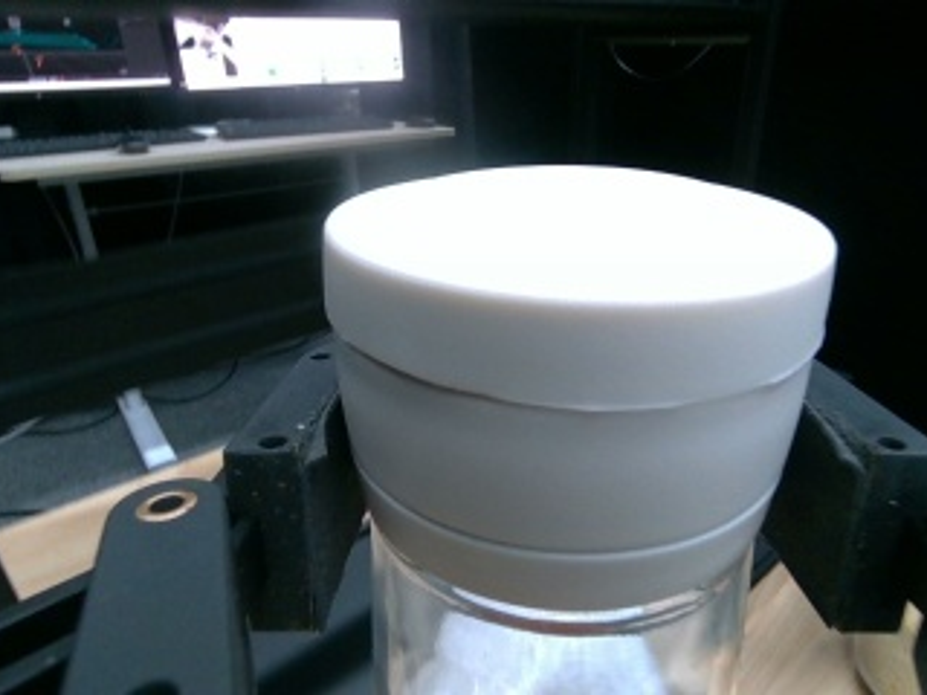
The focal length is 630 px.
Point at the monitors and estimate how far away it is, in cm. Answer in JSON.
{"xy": [285, 47], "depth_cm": 165.9}
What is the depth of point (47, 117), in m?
1.483
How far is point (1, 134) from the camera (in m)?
1.459
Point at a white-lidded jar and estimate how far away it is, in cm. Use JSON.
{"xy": [577, 435], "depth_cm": 5.5}
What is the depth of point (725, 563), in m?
0.065
